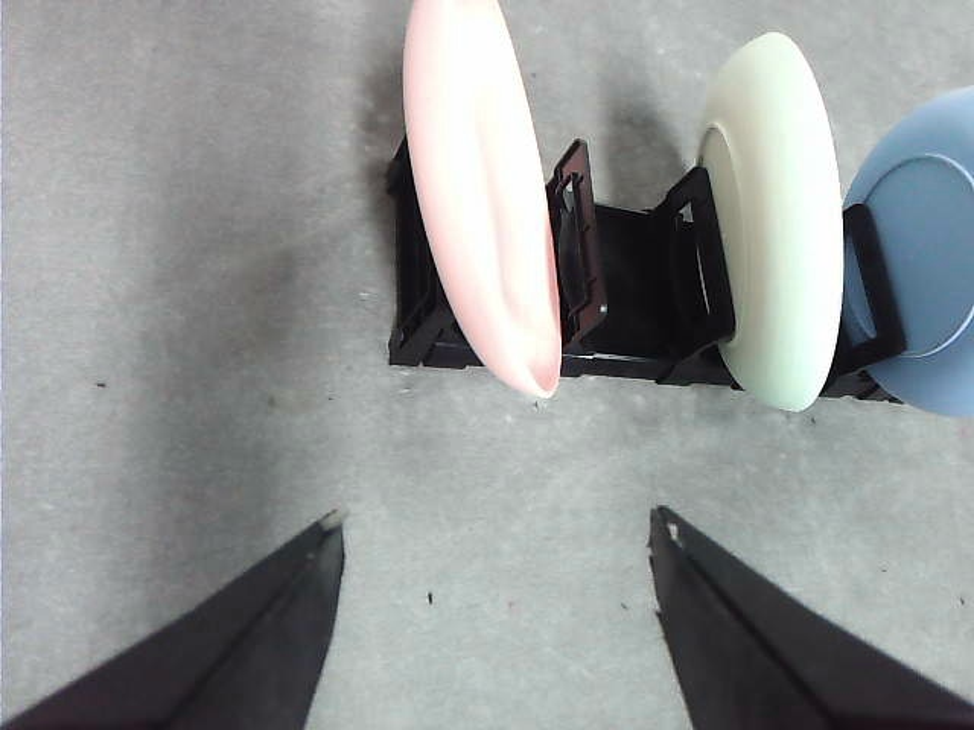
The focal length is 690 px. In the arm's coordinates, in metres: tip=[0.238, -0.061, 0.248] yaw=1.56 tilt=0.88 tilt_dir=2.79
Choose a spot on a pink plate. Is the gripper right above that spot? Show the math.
Pink plate: pixel (475, 158)
Where the gripper would land: (310, 636)
Gap right in the image ≈ 0.014 m
Gap up in the image ≈ 0.143 m
Image right, in the arm's axes = (cos(yaw), sin(yaw)) = (cos(1.56), sin(1.56)) = (0.011, 1.000)
Image up, in the arm's axes = (-sin(yaw), cos(yaw)) = (-1.000, 0.011)
Move = gap right · image right + gap up · image up = 0.014 · (0.011, 1.000) + 0.143 · (-1.000, 0.011) = (-0.143, 0.016) m
New position = tip + move = (0.238, -0.061) + (-0.143, 0.016) = (0.095, -0.045) m
Distance to move = √((-0.143)² + 0.016²) = 0.144 m
Lined up (within 0.02 m)? 0.144 ≥ 0.02, so no
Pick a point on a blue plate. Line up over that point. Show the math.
Blue plate: pixel (915, 181)
Where the gripper would land: (310, 636)
Gap right in the image ≈ 0.300 m
Gap up in the image ≈ 0.248 m
Image right, in the arm's axes = (cos(yaw), sin(yaw)) = (cos(1.56), sin(1.56)) = (0.011, 1.000)
Image up, in the arm's axes = (-sin(yaw), cos(yaw)) = (-1.000, 0.011)
Move = gap right · image right + gap up · image up = 0.300 · (0.011, 1.000) + 0.248 · (-1.000, 0.011) = (-0.245, 0.303) m
New position = tip + move = (0.238, -0.061) + (-0.245, 0.303) = (-0.007, 0.242) m
Distance to move = √((-0.245)² + 0.303²) = 0.390 m
Lined up before the move (within 0.02 m)? 0.390 ≥ 0.02, so no
